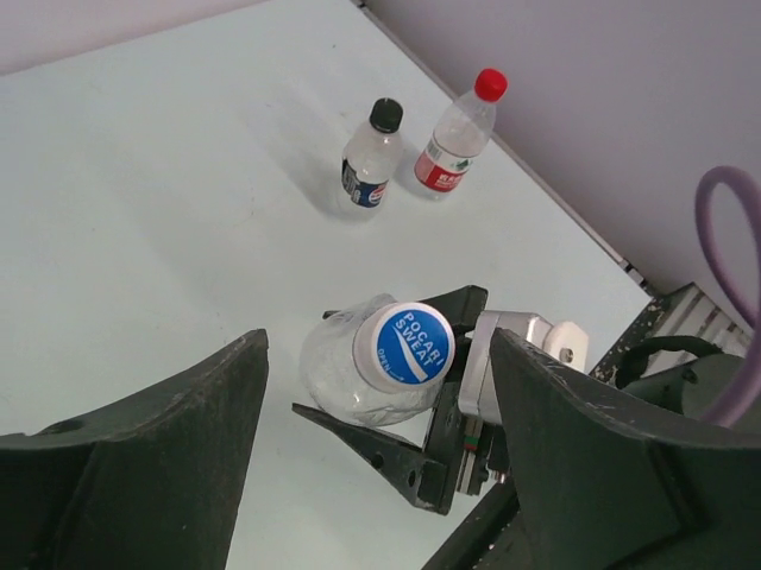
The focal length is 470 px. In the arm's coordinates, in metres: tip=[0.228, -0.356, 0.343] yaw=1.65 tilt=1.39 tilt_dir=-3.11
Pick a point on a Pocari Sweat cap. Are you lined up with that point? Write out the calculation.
Pocari Sweat cap: pixel (404, 344)
Going straight down, the gripper lands at: (364, 365)
Gap right in the picture ≈ 0.013 m
Gap up in the picture ≈ 0.005 m
Picture right, in the arm's axes = (cos(yaw), sin(yaw)) = (cos(1.65), sin(1.65)) = (-0.079, 0.997)
Picture up, in the arm's axes = (-sin(yaw), cos(yaw)) = (-0.997, -0.079)
Move = gap right × picture right + gap up × picture up = 0.013 × (-0.079, 0.997) + 0.005 × (-0.997, -0.079) = (-0.006, 0.013) m
New position = tip + move = (0.228, -0.356) + (-0.006, 0.013) = (0.222, -0.343) m
Distance to move = √((-0.006)² + 0.013²) = 0.014 m
Lined up (within 0.02 m)? 0.014 < 0.02, so yes
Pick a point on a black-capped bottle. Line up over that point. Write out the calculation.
Black-capped bottle: pixel (363, 172)
Going straight down, the gripper lands at: (364, 365)
Gap right in the picture ≈ 0.039 m
Gap up in the picture ≈ 0.283 m
Picture right, in the arm's axes = (cos(yaw), sin(yaw)) = (cos(1.65), sin(1.65)) = (-0.079, 0.997)
Picture up, in the arm's axes = (-sin(yaw), cos(yaw)) = (-0.997, -0.079)
Move = gap right × picture right + gap up × picture up = 0.039 × (-0.079, 0.997) + 0.283 × (-0.997, -0.079) = (-0.285, 0.017) m
New position = tip + move = (0.228, -0.356) + (-0.285, 0.017) = (-0.057, -0.339) m
Distance to move = √((-0.285)² + 0.017²) = 0.286 m
Lined up before the move (within 0.02 m)? 0.286 ≥ 0.02, so no
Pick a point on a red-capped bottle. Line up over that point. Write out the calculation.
Red-capped bottle: pixel (451, 149)
Going straight down, the gripper lands at: (364, 365)
Gap right in the picture ≈ 0.141 m
Gap up in the picture ≈ 0.339 m
Picture right, in the arm's axes = (cos(yaw), sin(yaw)) = (cos(1.65), sin(1.65)) = (-0.079, 0.997)
Picture up, in the arm's axes = (-sin(yaw), cos(yaw)) = (-0.997, -0.079)
Move = gap right × picture right + gap up × picture up = 0.141 × (-0.079, 0.997) + 0.339 × (-0.997, -0.079) = (-0.349, 0.114) m
New position = tip + move = (0.228, -0.356) + (-0.349, 0.114) = (-0.121, -0.242) m
Distance to move = √((-0.349)² + 0.114²) = 0.367 m
Lined up before the move (within 0.02 m)? 0.367 ≥ 0.02, so no
